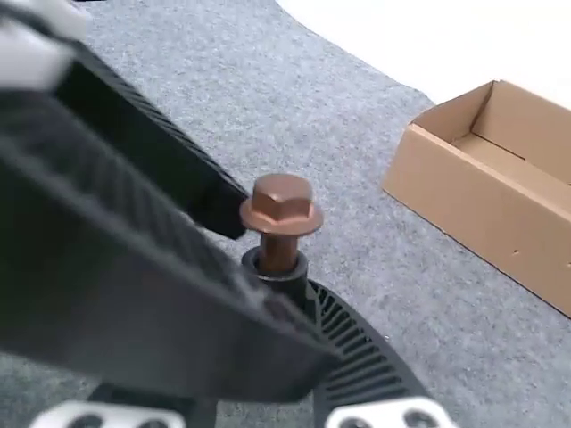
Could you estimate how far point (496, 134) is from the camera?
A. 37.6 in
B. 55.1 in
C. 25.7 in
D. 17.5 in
D.
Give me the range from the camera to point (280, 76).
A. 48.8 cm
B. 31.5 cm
A.
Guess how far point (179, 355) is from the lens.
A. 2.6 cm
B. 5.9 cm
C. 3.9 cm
B.
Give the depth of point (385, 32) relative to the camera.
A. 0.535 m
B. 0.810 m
A.
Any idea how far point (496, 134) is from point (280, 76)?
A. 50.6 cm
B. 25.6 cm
B.
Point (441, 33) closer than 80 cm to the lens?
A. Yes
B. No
A.
